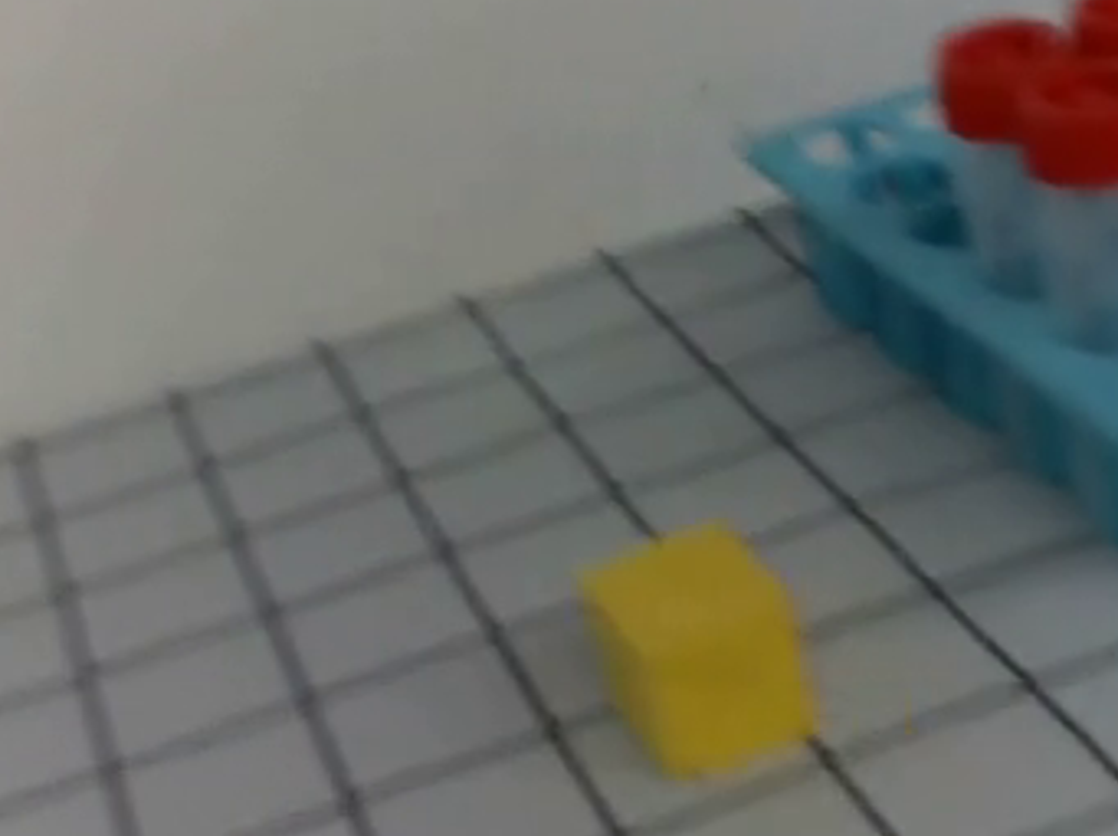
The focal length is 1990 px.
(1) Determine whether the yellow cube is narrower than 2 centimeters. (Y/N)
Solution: N
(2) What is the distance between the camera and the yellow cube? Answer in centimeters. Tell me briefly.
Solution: 40.8 centimeters or so.
